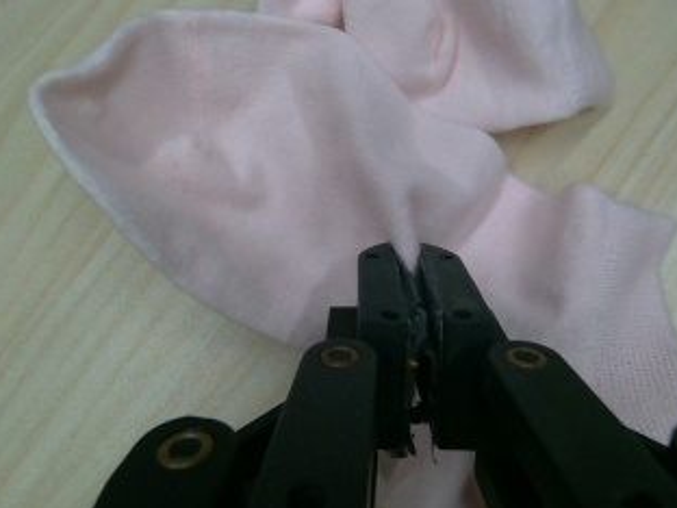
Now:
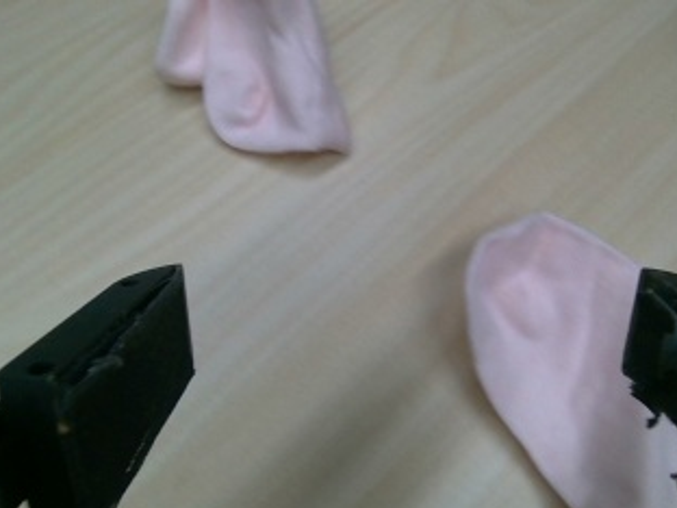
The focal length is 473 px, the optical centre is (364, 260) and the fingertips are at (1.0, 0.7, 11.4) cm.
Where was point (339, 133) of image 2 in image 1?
[606, 77]
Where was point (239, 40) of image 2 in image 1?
out of view
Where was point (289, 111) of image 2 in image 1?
[517, 53]
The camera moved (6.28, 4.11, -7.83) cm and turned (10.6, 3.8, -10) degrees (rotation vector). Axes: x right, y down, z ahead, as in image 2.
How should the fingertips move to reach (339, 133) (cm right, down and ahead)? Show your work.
Match in image 1: (606, 77)
Lens distortion: small
Corrected for the turn = (606, 77) rotated by (-10.6, -3.8, 10) degrees = (577, 214)
Shift in x = 577 - 339 = 238 px
Pixels from centre = 577 - 364 = 213 px
Depth = (focal length * move right - pixels from centre * move ahead) / shift = (473 * 6.28 - 213 * (-7.83)) / 238 = (2970.44 - (-1667.79)) / 238 = 4638.23 / 238 = 19.5 cm
Right of the camera = (x - centre x) * depth / focal length = (339 - 364) * 19.5 / 473 = -1.0 cm
Down from the camera = (y - centre y) * depth / focal length = (133 - 260) * 19.5 / 473 = -5.2 cm
Offset = (right, down, depth) - fingertips = (-1.0, -5.2, 19.5) - (1.0, 0.7, 11.4) = (-2.0, -5.9, 8.1) cm
Between the fingers? no
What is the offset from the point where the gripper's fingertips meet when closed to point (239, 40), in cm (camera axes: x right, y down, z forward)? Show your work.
Match in image 1: out of view, so can't triangulate
Estimated depth ~ 21.5 cm
Right of the camera = (x - centre x) * depth / focal length = (239 - 364) * 21.5 / 473 = -5.7 cm
Down from the camera = (y - centre y) * depth / focal length = (40 - 260) * 21.5 / 473 = -10.0 cm
Offset = (right, down, depth) - fingertips = (-5.7, -10.0, 21.5) - (1.0, 0.7, 11.4) = (-6.7, -10.7, 10.1) cm
Between the fingers? no
